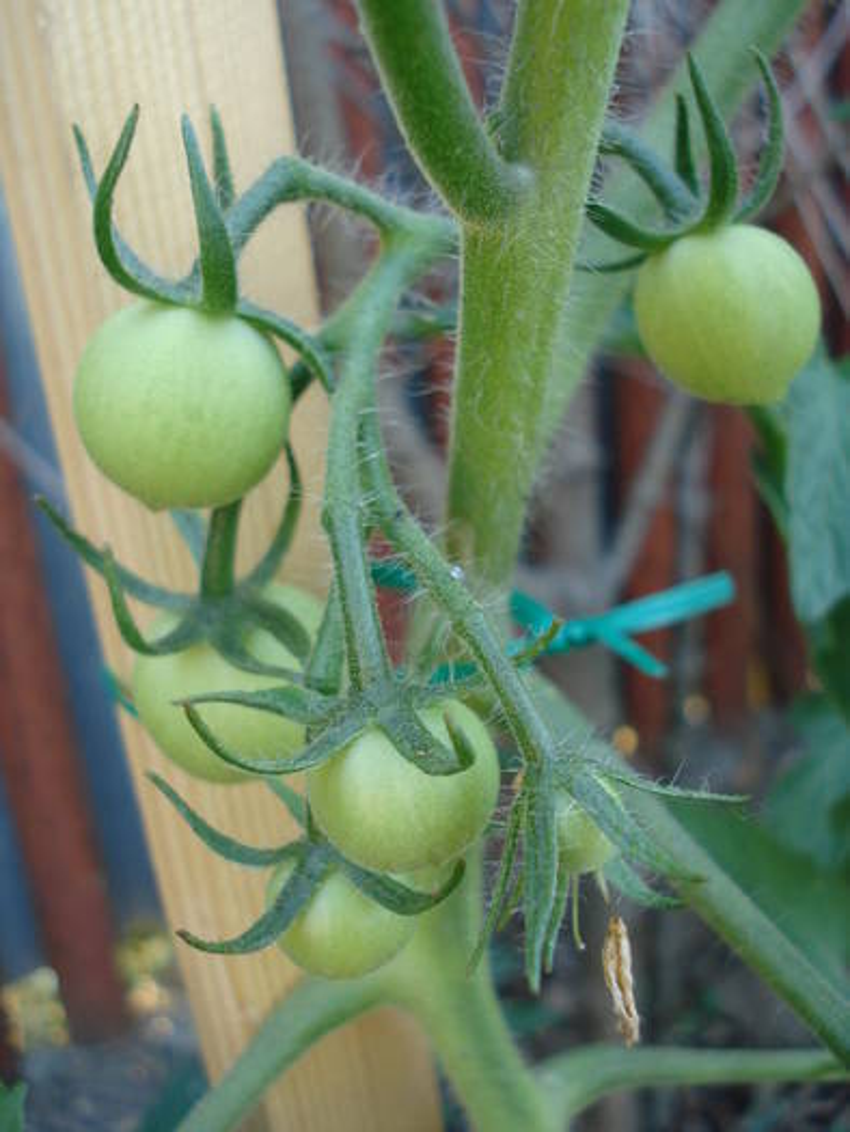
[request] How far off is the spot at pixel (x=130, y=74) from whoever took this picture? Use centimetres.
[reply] 27.6 cm
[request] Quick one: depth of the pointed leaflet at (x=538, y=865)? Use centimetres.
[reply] 21.5 cm
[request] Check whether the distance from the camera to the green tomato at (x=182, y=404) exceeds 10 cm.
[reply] yes
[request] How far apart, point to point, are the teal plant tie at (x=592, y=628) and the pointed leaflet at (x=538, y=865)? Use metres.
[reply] 0.094 m
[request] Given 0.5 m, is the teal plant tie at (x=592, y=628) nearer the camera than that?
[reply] yes
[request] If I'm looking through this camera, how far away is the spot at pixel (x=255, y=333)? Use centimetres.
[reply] 23.8 cm
